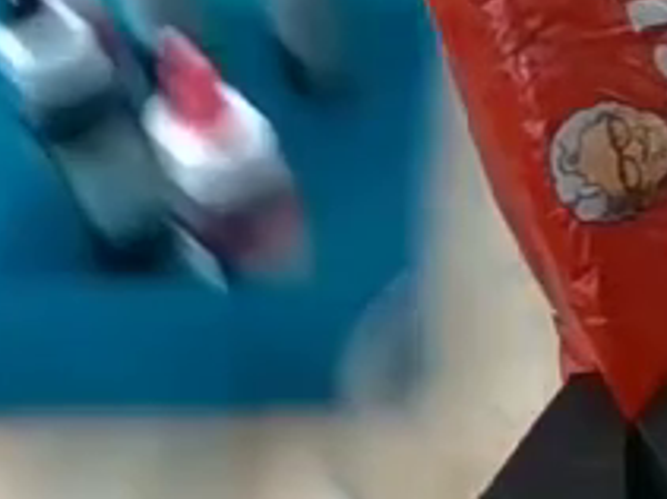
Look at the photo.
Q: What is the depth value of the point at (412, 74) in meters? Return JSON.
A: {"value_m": 0.48}
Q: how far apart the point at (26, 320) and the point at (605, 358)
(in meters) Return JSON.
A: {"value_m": 0.25}
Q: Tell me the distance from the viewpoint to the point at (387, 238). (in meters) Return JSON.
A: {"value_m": 0.40}
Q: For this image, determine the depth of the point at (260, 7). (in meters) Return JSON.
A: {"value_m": 0.49}
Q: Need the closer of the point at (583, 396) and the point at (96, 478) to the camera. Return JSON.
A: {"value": "point at (583, 396)"}
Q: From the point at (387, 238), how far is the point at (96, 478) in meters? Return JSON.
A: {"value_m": 0.14}
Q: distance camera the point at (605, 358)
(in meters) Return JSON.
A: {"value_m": 0.10}
